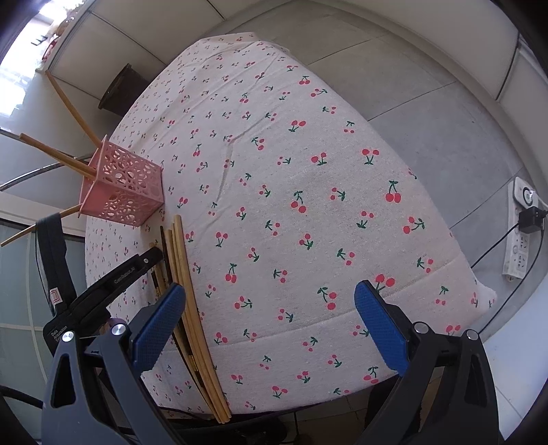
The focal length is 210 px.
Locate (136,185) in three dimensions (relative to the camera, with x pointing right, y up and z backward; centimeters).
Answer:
(-15.8, 4.8, -21.0)

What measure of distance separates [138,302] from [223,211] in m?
0.195

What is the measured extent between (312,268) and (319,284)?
0.013 meters

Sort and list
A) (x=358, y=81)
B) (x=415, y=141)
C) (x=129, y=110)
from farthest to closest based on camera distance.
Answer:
1. (x=358, y=81)
2. (x=129, y=110)
3. (x=415, y=141)

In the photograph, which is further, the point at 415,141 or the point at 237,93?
the point at 415,141

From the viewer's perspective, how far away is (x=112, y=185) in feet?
0.577

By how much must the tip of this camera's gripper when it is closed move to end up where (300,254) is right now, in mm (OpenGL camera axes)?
(22, 15, -32)

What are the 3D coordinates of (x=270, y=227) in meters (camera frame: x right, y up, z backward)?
(0.000, -0.001, -0.177)

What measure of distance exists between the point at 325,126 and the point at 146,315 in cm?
19.0

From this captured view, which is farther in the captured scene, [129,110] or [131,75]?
[131,75]

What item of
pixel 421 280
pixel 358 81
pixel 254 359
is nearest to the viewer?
pixel 421 280

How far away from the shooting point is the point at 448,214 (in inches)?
12.17

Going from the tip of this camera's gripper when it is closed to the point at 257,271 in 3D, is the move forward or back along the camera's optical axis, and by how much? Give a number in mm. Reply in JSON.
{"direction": "forward", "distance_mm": 45}

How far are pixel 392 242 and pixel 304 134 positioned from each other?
0.392 ft

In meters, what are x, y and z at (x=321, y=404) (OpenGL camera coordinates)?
(0.045, -0.158, -0.133)

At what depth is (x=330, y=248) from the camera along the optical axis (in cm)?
15.2

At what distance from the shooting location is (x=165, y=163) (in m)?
0.263

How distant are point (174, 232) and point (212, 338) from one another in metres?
0.122

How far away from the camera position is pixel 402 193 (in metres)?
0.133

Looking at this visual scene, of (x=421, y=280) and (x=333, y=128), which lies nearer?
(x=421, y=280)

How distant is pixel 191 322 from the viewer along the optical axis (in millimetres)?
191

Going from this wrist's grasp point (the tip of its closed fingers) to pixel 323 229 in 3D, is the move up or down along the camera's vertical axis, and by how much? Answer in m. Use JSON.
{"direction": "up", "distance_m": 0.034}

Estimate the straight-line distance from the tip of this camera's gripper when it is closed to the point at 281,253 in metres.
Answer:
0.042

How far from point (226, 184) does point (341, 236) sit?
12.1cm

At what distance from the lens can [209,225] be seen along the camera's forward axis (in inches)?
8.08

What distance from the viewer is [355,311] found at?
0.135m

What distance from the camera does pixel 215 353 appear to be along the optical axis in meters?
0.178
